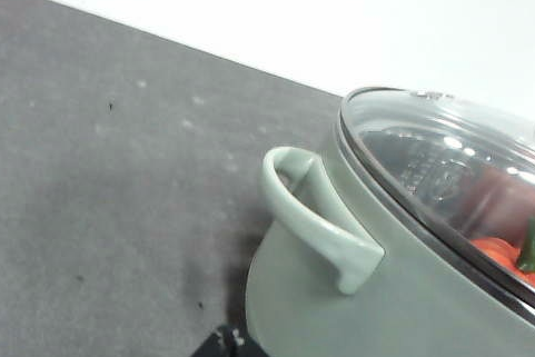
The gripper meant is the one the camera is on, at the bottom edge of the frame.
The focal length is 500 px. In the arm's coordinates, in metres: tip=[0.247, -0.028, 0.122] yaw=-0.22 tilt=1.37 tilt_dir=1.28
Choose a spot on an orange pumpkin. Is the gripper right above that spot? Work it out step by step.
Orange pumpkin: pixel (533, 270)
Spot straight below the gripper: below the image
Gap right in the image ≈ 0.167 m
Gap up in the image ≈ 0.114 m
Image right, in the arm's axes = (cos(yaw), sin(yaw)) = (cos(-0.22), sin(-0.22)) = (0.976, -0.218)
Image up, in the arm's axes = (-sin(yaw), cos(yaw)) = (0.218, 0.976)
Move = gap right * image right + gap up * image up = 0.167 * (0.976, -0.218) + 0.114 * (0.218, 0.976) = (0.188, 0.075) m
Target = tip + move = (0.247, -0.028) + (0.188, 0.075) = (0.435, 0.047) m
Distance to move = sqrt(0.188^2 + 0.075^2) = 0.202 m
Lined up (within 0.02 m)? 0.202 >= 0.02, so no
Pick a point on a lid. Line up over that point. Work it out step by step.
Lid: pixel (444, 161)
Spot straight below the gripper: below the image
Gap right in the image ≈ 0.143 m
Gap up in the image ≈ 0.205 m
Image right, in the arm's axes = (cos(yaw), sin(yaw)) = (cos(-0.22), sin(-0.22)) = (0.976, -0.218)
Image up, in the arm's axes = (-sin(yaw), cos(yaw)) = (0.218, 0.976)
Move = gap right * image right + gap up * image up = 0.143 * (0.976, -0.218) + 0.205 * (0.218, 0.976) = (0.184, 0.169) m
Target = tip + move = (0.247, -0.028) + (0.184, 0.169) = (0.431, 0.141) m
Distance to move = sqrt(0.184^2 + 0.169^2) = 0.250 m
Lined up before moving (within 0.02 m)? 0.250 >= 0.02, so no
